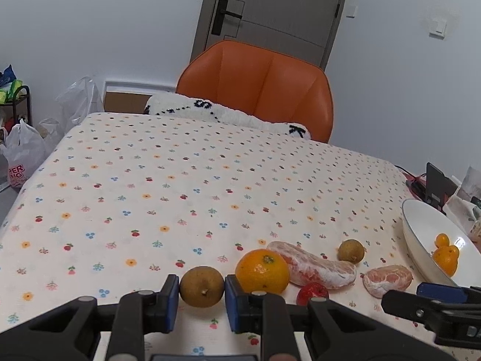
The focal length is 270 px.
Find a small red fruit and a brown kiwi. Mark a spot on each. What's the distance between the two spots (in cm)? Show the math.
Small red fruit: pixel (315, 289), depth ≈ 18.5 cm
Brown kiwi: pixel (202, 283), depth ≈ 14.7 cm
Gap across the image ≈ 8.4 cm
Depth gap = 18.5 - 14.7 = 3.8 cm
Total distance = sqrt(gap across the image^2 + depth gap^2) = sqrt(8.4^2 + 3.8^2) = 9.2 cm
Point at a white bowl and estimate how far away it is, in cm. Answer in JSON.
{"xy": [423, 221], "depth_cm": 32.1}
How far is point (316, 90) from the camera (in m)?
0.693
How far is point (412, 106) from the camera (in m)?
0.890
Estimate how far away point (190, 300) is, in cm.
14.8
